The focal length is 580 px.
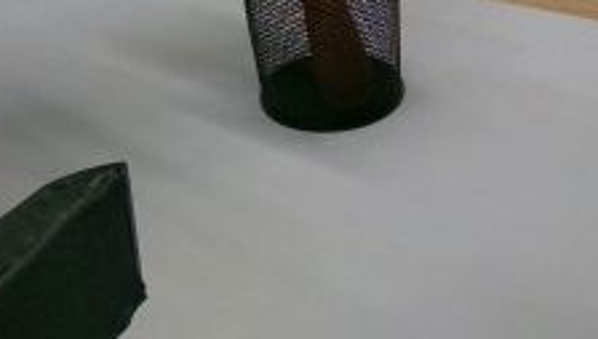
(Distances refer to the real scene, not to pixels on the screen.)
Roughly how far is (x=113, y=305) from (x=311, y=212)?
177mm

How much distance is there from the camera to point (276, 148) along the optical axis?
300 millimetres

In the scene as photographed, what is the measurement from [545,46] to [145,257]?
274mm

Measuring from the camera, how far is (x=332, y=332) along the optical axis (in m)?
0.206

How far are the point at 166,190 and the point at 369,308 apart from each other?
119mm

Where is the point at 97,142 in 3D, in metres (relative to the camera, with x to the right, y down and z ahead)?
(-0.107, -0.015, 0.323)

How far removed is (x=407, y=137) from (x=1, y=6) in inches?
15.81

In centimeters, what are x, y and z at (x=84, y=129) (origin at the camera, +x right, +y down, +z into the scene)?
(-11.9, -2.3, 33.6)

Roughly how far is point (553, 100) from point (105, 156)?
0.243m

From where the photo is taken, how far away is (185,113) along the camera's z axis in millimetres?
340

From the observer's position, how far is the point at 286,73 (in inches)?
11.71

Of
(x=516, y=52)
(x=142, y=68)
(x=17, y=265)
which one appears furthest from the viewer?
(x=142, y=68)

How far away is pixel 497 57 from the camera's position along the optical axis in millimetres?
355

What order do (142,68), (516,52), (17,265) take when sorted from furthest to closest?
(142,68) → (516,52) → (17,265)

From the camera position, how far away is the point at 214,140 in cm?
31.2

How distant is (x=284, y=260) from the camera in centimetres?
23.6

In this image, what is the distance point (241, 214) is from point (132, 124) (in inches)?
4.29

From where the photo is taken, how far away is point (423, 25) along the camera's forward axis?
40.5 centimetres

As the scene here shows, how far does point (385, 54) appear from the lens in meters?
0.298

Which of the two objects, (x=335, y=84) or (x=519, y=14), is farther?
(x=519, y=14)

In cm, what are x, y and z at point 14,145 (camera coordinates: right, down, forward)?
(-15.3, -1.3, 33.0)

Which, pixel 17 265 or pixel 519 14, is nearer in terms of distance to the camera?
pixel 17 265

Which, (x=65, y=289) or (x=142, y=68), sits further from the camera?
(x=142, y=68)
